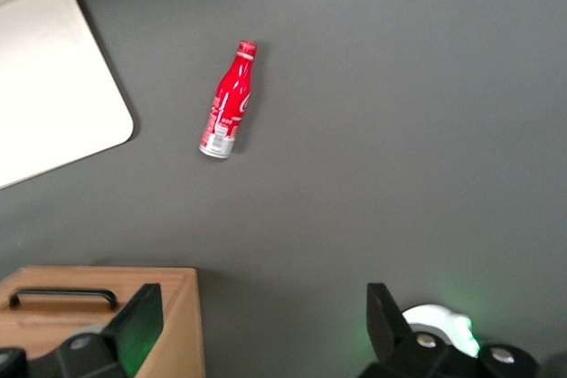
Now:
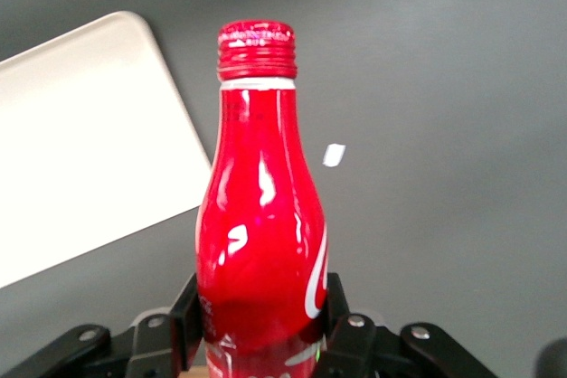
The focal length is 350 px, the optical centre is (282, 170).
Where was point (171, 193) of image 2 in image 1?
[98, 134]
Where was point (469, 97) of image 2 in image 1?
[340, 66]
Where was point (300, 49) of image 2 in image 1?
[199, 20]
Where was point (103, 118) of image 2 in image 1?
[41, 70]
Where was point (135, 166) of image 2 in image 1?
[69, 111]
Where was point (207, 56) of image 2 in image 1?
[123, 23]
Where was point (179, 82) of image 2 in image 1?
[101, 44]
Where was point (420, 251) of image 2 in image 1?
[298, 190]
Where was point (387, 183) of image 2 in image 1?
[271, 134]
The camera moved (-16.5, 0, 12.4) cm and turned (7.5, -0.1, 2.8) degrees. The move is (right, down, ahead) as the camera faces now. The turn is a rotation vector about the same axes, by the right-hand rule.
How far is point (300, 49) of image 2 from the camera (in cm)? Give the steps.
In image 1: (199, 20)
Lens distortion: small
Without the rotation = (199, 20) rotated by (-7.5, 0.1, -2.8) degrees = (198, 76)
Shift in x = 198 - 300 = -102 px
Pixels from centre = 198 - 282 = -84 px
Depth = (focal length * move right - pixels from centre * move ahead) / shift = (350 * (-16.5) - (-84) * 12.4) / (-102) = (-5775 - (-1041.6)) / (-102) = -4733.4 / (-102) = 46.4 cm
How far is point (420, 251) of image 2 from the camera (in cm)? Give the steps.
In image 1: (298, 190)
Lens distortion: small
Without the rotation = (298, 190) rotated by (-7.5, 0.1, -2.8) degrees = (301, 236)
Shift in x = 301 - 420 = -119 px
Pixels from centre = 301 - 282 = 19 px
Depth = (focal length * move right - pixels from centre * move ahead) / shift = (350 * (-16.5) - 19 * 12.4) / (-119) = (-5775 - 235.6) / (-119) = -6010.6 / (-119) = 50.5 cm
